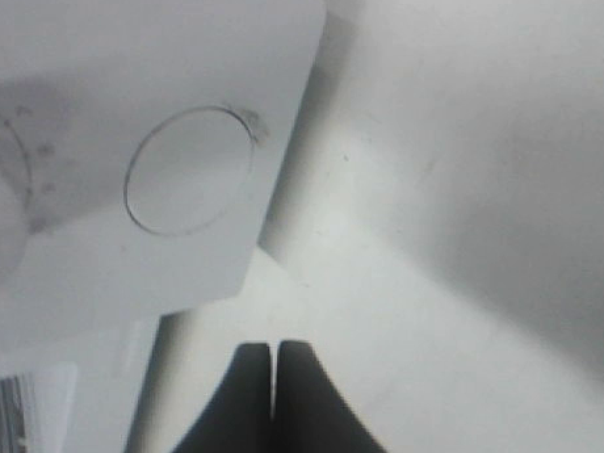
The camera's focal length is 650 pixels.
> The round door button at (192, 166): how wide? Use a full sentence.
The span of the round door button at (192, 166) from edge to edge is 1.3 inches.
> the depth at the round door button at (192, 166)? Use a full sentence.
The distance between the lens and the round door button at (192, 166) is 6.0 inches.
